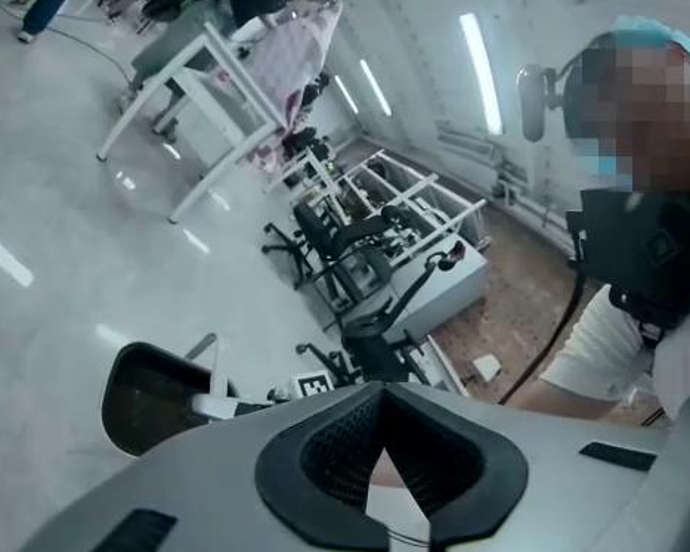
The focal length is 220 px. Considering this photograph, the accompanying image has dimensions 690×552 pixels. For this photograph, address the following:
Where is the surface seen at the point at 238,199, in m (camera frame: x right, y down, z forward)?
(-0.972, -0.680, 1.910)

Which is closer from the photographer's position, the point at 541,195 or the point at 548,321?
the point at 548,321

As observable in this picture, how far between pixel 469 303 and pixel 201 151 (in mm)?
2781

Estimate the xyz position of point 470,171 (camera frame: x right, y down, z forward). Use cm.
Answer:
(178.8, -153.6, 275.2)

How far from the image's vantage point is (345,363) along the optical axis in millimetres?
1493

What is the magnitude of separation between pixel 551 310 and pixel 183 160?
3.312m

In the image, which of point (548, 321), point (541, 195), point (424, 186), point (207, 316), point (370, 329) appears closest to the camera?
point (207, 316)

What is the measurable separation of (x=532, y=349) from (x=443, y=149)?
3121 millimetres

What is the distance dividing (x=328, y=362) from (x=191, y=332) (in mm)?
797

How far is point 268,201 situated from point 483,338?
2.788 metres

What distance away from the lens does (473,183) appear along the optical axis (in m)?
2.840

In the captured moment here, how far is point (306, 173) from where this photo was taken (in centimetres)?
400.5

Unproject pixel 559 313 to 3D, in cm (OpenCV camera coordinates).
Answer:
(193.7, 35.7, 148.5)

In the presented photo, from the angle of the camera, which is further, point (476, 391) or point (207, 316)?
point (476, 391)

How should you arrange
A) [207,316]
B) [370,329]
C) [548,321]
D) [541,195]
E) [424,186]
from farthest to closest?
[424,186] → [541,195] → [548,321] → [370,329] → [207,316]

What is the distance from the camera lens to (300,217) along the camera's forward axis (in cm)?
177.5

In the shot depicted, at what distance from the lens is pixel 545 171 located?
5.656 ft

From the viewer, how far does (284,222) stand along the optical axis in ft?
8.688

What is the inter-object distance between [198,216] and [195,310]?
0.689 metres

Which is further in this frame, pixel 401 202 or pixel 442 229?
pixel 401 202

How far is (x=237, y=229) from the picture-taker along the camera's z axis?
160.5cm

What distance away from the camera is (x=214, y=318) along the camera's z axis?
966 millimetres

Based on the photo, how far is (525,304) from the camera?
1735 millimetres
